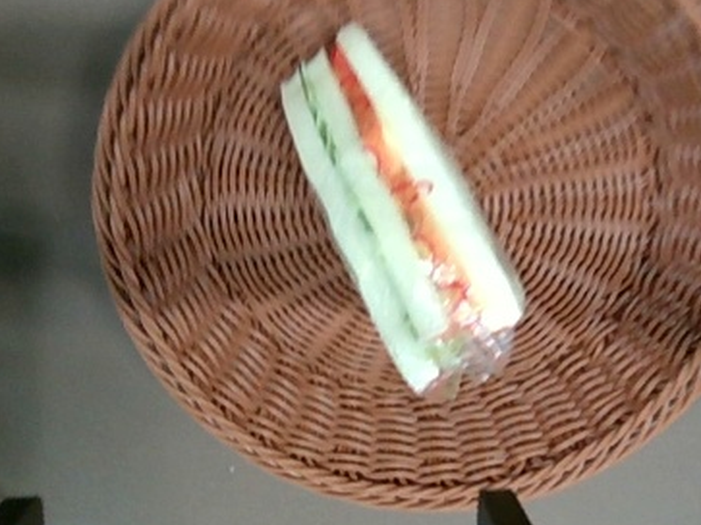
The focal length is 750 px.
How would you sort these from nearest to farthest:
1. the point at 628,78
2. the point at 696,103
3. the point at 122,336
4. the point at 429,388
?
the point at 429,388 → the point at 696,103 → the point at 628,78 → the point at 122,336

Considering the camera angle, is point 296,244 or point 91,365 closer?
point 296,244

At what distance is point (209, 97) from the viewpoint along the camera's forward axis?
0.343m

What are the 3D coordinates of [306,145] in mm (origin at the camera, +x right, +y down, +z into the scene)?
(-19, -50, 317)

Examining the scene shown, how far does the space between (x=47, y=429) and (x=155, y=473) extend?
0.220ft

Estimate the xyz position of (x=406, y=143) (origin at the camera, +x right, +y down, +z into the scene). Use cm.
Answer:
(2.2, -4.7, 28.9)

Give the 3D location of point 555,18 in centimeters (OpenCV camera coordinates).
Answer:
(9.1, -10.9, 32.5)

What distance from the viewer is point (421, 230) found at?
272 millimetres

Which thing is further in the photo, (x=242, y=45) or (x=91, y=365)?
(x=91, y=365)

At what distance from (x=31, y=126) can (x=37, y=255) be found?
2.75 inches

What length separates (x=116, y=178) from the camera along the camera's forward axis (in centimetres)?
32.0

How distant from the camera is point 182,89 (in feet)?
1.077

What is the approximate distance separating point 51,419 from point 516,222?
0.286 m

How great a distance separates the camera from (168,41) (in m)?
0.301

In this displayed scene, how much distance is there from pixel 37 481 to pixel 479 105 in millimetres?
338

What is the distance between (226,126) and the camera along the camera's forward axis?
356mm

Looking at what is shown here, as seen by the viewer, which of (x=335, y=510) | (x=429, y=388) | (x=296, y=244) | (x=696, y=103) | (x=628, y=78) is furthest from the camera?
(x=335, y=510)

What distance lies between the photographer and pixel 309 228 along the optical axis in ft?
1.202

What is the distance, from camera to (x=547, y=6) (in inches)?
12.72

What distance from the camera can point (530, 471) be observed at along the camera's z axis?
1.204ft

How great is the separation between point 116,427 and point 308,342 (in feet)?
0.427

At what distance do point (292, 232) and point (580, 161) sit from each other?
0.464 ft

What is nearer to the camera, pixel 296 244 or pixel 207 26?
pixel 207 26
